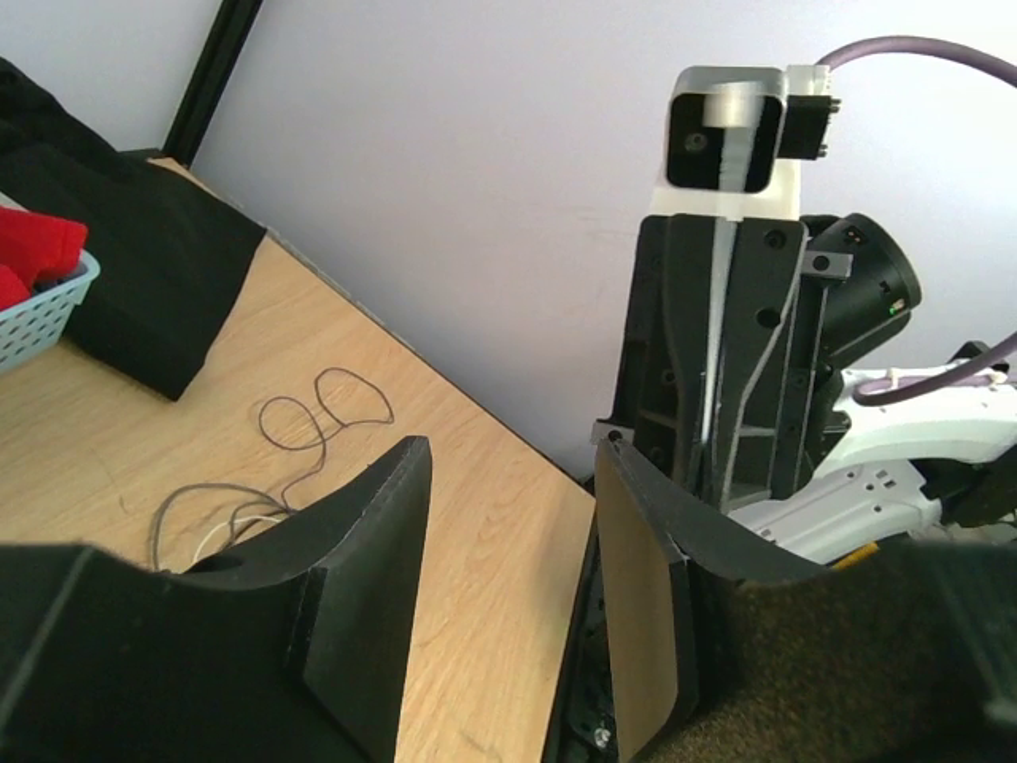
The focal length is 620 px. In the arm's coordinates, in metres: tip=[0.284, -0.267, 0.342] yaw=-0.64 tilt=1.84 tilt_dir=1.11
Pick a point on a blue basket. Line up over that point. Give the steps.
Blue basket: pixel (34, 325)
Spot straight below the gripper: below the picture
Error right in the picture ~ -0.221 m
Error up in the picture ~ 0.278 m
Picture right, in the arm's axes = (cos(yaw), sin(yaw)) = (cos(-0.64), sin(-0.64)) = (0.802, -0.597)
Picture up, in the arm's axes = (-sin(yaw), cos(yaw)) = (0.597, 0.802)
Move = error right * picture right + error up * picture up = -0.221 * (0.802, -0.597) + 0.278 * (0.597, 0.802) = (-0.011, 0.355) m
Target = tip + move = (0.284, -0.267) + (-0.011, 0.355) = (0.273, 0.088) m
Distance to move = sqrt((-0.011)**2 + 0.355**2) = 0.355 m
Lined up before the move (within 0.02 m)? 0.355 >= 0.02, so no
